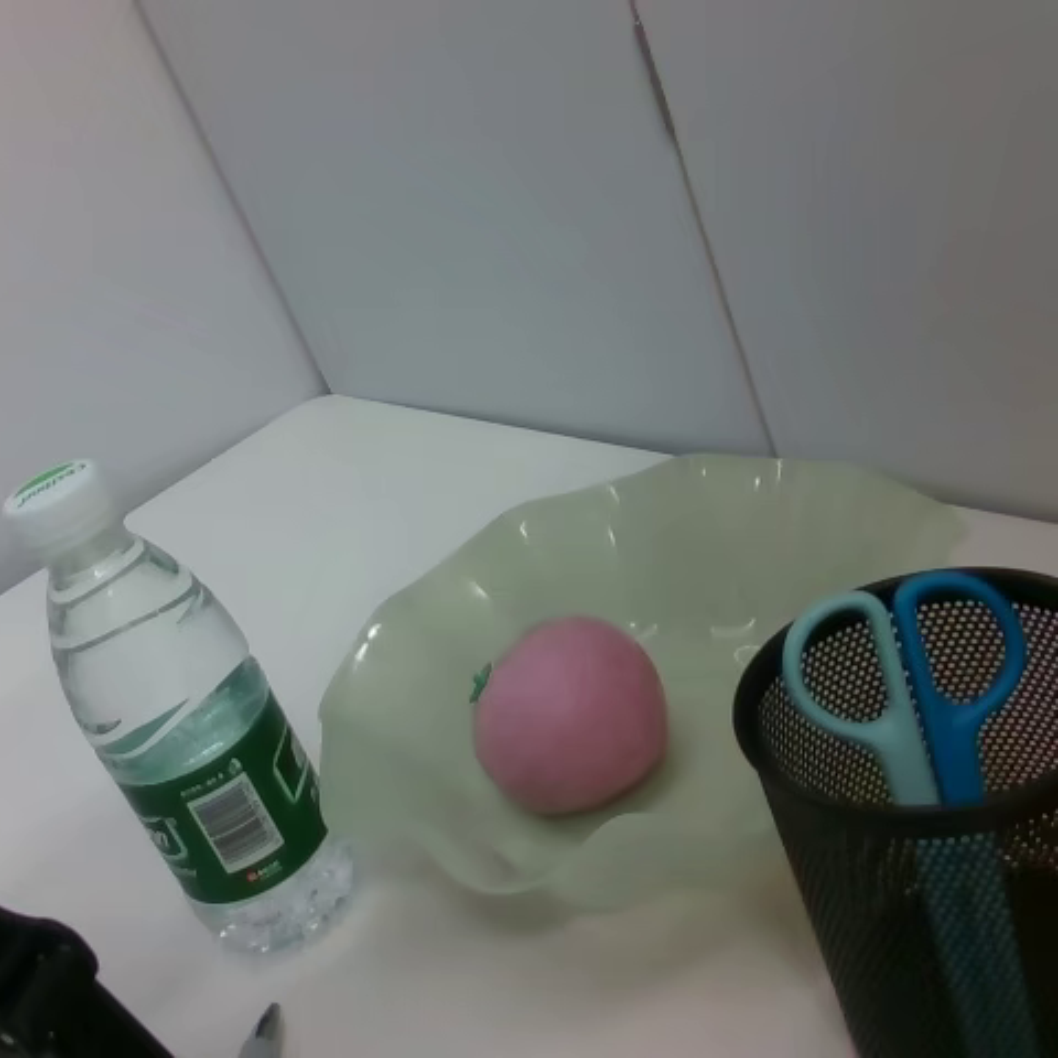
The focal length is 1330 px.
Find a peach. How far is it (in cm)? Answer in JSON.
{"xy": [569, 713], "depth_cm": 42.7}
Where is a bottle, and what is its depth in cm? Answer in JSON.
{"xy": [179, 726], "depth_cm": 41.8}
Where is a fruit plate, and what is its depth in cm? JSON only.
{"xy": [395, 660], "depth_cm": 50.3}
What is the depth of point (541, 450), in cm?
71.9
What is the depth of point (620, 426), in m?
0.68
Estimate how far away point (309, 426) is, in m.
0.90
